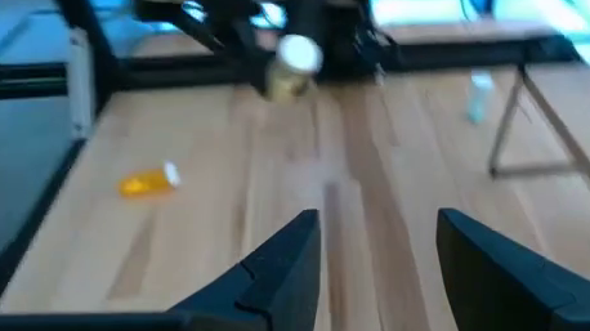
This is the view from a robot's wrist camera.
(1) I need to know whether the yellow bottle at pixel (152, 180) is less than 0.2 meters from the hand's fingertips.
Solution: no
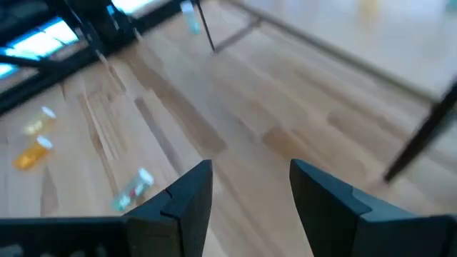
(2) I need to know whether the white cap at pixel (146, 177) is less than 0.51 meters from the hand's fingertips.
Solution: yes
